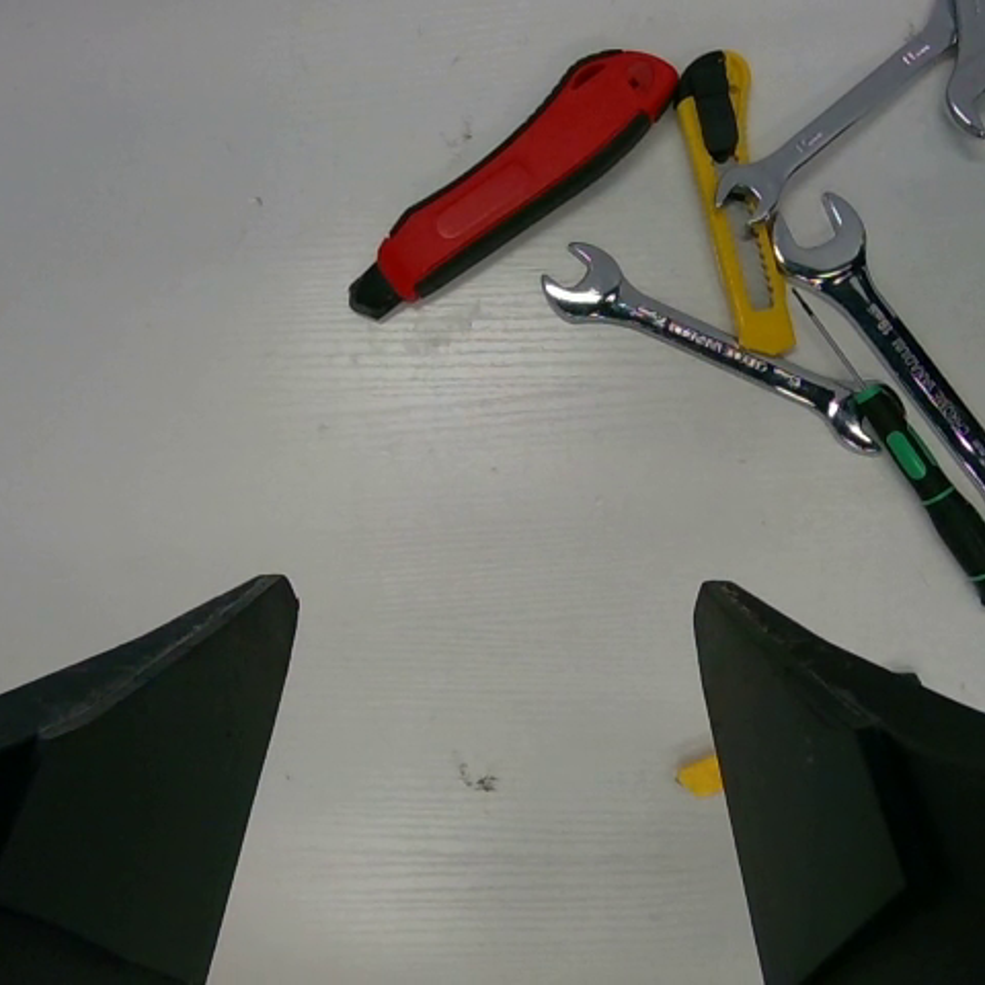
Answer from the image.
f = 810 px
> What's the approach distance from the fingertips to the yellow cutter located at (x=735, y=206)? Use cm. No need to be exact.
22cm from the fingertips.
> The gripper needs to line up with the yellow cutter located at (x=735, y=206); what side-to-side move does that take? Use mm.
Roughly 92mm right.
